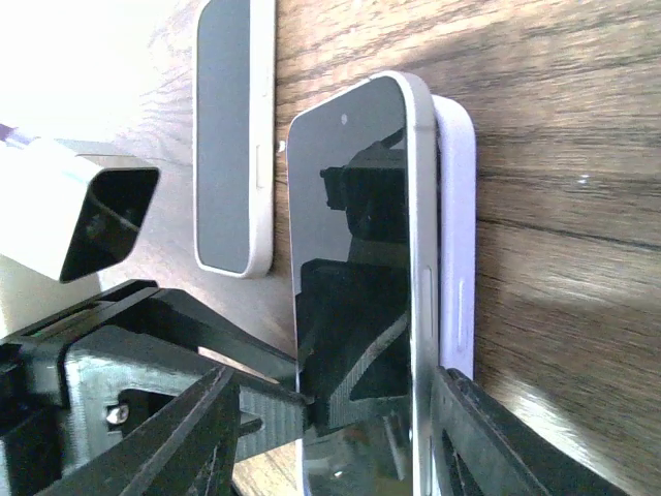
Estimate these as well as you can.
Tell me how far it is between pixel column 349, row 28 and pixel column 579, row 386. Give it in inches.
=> 5.4 in
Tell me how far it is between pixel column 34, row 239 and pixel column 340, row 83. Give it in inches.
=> 4.7 in
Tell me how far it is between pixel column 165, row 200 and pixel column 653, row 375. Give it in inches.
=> 12.7 in
